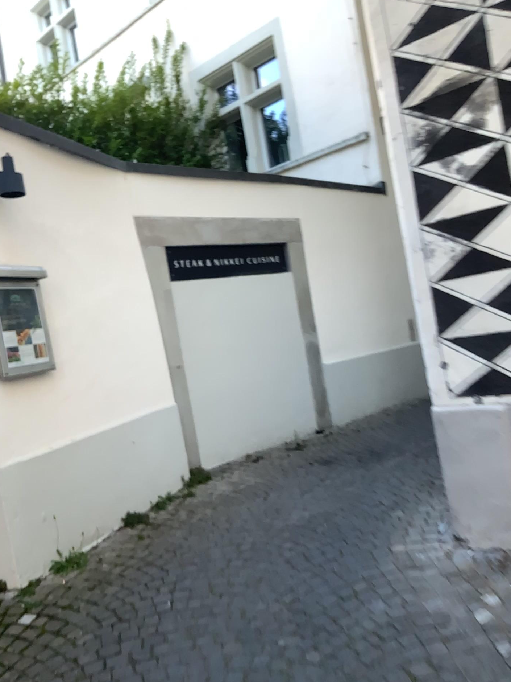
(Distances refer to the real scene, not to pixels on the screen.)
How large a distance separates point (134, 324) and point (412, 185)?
234 cm

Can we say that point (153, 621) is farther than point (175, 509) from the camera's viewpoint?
No

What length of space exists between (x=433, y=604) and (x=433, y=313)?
1.24 m

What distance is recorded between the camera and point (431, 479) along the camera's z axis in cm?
367

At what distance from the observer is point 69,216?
3.81 m

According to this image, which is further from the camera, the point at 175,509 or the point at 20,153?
the point at 175,509

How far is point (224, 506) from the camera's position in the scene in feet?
12.4

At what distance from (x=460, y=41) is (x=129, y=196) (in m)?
2.75

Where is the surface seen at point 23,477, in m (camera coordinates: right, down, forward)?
(-1.21, 0.71, 3.07)

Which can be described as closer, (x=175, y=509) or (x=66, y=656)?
(x=66, y=656)

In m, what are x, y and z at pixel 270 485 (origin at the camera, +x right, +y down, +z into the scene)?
(0.11, 1.01, 4.12)

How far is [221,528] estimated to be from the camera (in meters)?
3.40

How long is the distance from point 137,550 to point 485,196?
2.52 m

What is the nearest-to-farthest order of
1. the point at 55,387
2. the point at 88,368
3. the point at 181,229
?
1. the point at 55,387
2. the point at 88,368
3. the point at 181,229

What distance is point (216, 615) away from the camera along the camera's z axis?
8.06 ft

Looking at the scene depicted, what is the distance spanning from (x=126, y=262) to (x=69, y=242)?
25.8 inches

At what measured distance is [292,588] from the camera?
8.47 feet

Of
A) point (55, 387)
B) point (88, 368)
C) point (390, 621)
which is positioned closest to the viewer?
point (390, 621)

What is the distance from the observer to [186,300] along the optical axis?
4.84 metres

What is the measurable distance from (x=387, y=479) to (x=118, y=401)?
185 cm

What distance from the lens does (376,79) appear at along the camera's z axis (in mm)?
2717

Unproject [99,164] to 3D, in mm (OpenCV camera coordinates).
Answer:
(-1137, -1288, 4260)

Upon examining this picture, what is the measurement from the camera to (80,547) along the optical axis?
3326 mm
